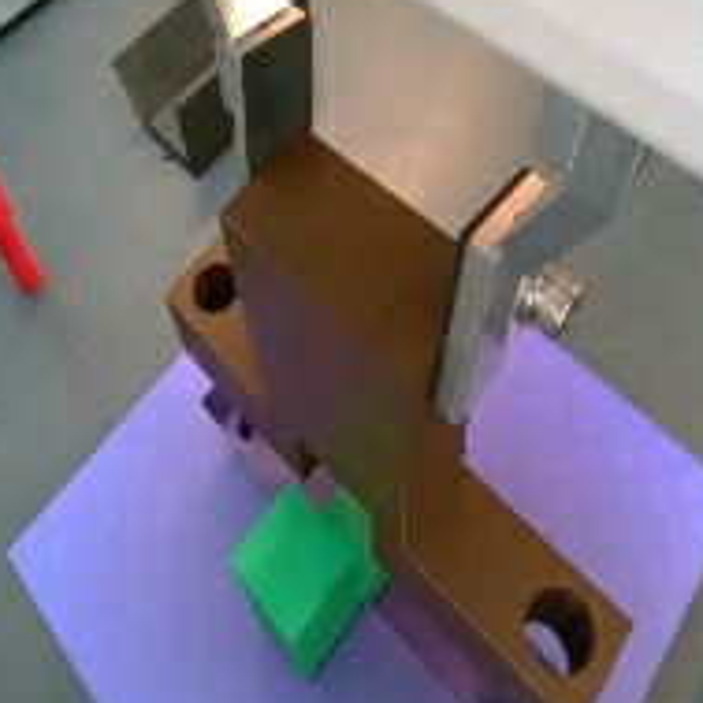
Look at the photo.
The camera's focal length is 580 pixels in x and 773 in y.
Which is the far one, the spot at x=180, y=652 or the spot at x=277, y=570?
The spot at x=180, y=652
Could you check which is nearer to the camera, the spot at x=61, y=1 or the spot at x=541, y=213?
The spot at x=541, y=213
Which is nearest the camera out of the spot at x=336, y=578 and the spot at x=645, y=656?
The spot at x=336, y=578
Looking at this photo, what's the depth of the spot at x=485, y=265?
0.113 metres
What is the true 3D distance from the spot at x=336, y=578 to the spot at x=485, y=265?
0.107 metres
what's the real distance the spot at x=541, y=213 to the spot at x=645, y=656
0.183 metres
